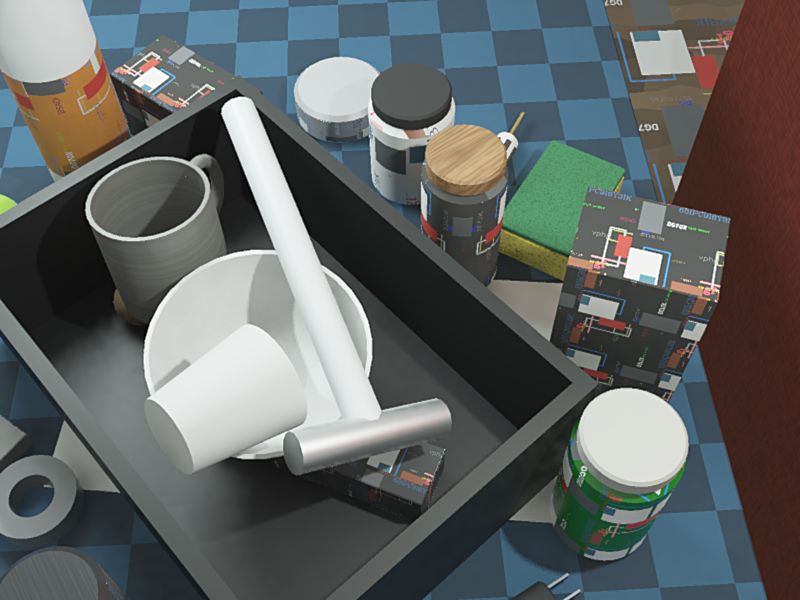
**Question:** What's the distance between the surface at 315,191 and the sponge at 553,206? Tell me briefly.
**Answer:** Close to 19.8 cm.

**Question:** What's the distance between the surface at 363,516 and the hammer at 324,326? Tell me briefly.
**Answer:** Close to 14.8 cm.

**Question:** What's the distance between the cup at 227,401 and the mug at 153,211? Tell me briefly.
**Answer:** Close to 23.1 cm.

